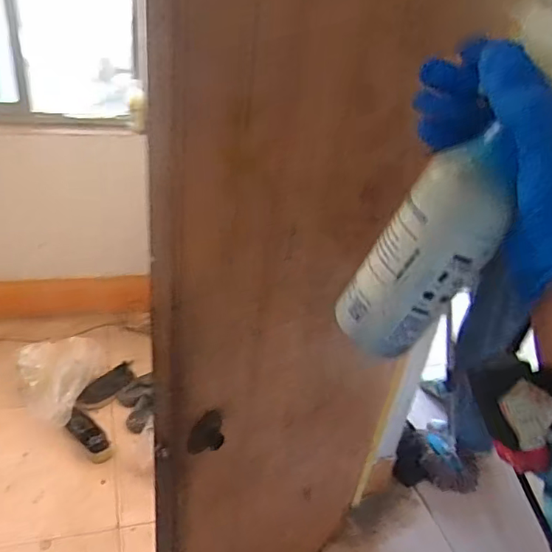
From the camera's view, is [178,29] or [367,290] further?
[178,29]

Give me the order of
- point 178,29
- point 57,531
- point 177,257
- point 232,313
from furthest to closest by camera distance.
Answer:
point 57,531 > point 232,313 > point 177,257 > point 178,29

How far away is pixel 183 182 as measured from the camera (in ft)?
1.672

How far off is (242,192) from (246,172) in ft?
0.068

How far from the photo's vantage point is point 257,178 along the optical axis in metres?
0.596

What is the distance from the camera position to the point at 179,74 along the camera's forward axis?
0.466 meters

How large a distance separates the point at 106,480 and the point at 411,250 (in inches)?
70.99

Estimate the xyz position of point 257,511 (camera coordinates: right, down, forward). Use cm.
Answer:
(-4.0, 49.5, 108.2)

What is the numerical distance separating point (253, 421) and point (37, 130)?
207.2 cm

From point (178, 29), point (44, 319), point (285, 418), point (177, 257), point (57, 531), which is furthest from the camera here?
point (44, 319)

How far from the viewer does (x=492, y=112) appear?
0.319m

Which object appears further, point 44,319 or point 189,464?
point 44,319

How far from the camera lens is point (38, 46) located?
89.80 inches

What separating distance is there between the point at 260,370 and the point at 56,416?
1.512m

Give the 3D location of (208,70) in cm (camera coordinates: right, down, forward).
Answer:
(-5.9, -17.5, 48.6)

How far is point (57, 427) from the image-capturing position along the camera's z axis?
197.3cm

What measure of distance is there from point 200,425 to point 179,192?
35.0 centimetres

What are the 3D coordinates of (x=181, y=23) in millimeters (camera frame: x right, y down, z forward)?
(-76, -197, 448)

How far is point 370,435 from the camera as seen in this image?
1582mm

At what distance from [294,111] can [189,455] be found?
0.465 metres

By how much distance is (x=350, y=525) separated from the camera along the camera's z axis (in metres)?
1.755

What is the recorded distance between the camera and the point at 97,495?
178.0 cm

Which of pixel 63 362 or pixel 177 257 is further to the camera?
pixel 63 362
